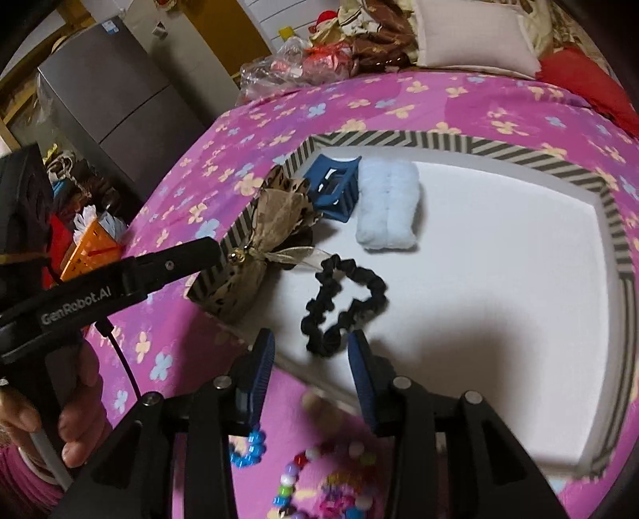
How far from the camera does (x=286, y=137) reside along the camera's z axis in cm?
38.2

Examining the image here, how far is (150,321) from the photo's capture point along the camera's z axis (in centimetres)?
26.9

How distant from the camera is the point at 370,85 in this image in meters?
0.400

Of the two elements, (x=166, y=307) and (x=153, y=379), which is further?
(x=166, y=307)

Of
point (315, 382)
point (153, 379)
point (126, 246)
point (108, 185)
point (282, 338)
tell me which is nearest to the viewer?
point (315, 382)

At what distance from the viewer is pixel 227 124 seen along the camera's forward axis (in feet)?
1.924

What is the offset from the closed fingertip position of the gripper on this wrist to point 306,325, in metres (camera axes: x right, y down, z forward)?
(-0.002, -0.002, 0.033)

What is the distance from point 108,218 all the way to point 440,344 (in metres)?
1.343

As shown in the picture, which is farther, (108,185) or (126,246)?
(108,185)

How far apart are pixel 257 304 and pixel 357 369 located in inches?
4.85

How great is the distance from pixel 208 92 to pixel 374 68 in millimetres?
1206

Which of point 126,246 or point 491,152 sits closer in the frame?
point 491,152

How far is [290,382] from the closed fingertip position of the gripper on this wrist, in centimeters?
4.9

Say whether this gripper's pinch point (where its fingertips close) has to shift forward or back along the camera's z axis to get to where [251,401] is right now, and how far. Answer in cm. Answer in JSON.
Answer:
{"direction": "back", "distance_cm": 5.8}

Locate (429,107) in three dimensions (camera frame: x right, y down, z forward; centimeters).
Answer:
(16.7, -22.7, 24.8)

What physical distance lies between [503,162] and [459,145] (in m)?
0.044

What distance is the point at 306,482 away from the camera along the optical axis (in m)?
0.112

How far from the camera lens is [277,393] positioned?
0.156 m

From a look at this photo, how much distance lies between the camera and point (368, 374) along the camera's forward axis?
0.085 metres

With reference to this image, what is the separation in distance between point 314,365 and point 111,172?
1407mm

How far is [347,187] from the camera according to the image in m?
0.197

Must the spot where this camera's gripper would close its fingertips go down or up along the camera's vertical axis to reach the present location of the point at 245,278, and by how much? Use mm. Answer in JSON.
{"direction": "up", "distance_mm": 33}

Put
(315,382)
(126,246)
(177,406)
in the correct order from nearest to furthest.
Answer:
(177,406), (315,382), (126,246)

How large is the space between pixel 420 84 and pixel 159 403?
549 millimetres

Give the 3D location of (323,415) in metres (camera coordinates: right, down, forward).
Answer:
(0.010, 0.089, 0.136)

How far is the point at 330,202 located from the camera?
19.4cm

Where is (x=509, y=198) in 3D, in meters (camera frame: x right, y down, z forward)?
(0.170, -0.063, 0.147)
